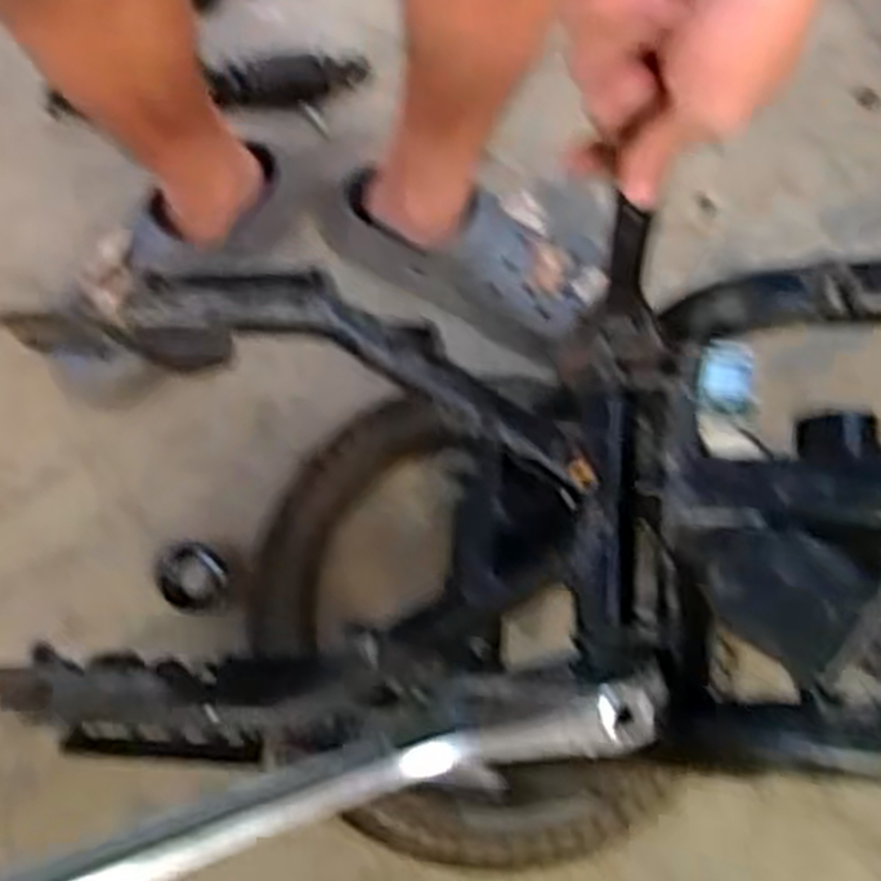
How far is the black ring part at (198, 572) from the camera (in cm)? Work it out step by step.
Edges: (153, 575), (234, 575)
Real span ≈ 6.6 cm
Span in the image = 234 - 153 = 81 px
Focal length ≈ 1090 px
Distance from the camera = focal length * real span / span in the image = 1090 * 6.6 / 81 = 88.8 cm
